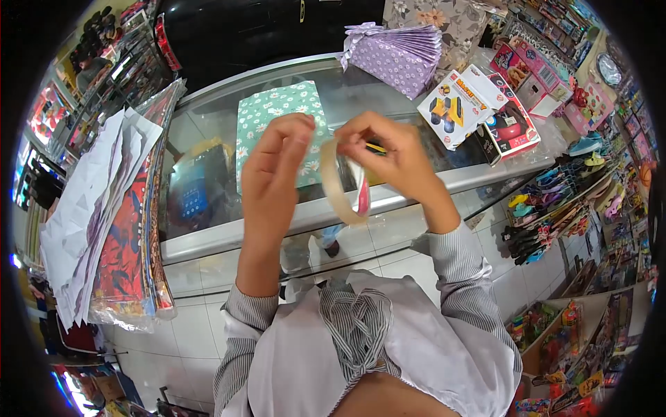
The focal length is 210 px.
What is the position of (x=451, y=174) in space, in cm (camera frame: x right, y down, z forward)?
(17.3, -6.2, 28.8)

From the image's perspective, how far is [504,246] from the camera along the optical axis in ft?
4.370

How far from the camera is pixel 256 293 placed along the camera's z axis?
0.785 ft

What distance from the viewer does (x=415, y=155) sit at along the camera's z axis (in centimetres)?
19.0

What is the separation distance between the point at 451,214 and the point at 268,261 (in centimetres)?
22.1

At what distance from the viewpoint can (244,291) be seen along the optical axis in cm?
23.4

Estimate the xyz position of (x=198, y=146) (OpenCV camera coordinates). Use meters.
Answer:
(-0.391, -0.191, 0.480)

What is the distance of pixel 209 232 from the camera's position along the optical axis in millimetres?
252

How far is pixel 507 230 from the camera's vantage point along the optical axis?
44.27 inches

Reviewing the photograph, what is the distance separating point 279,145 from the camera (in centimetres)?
16.0

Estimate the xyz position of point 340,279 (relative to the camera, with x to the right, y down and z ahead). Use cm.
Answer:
(0.6, 15.8, 50.7)

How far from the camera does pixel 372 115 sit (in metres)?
0.177

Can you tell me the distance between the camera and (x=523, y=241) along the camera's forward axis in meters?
1.023
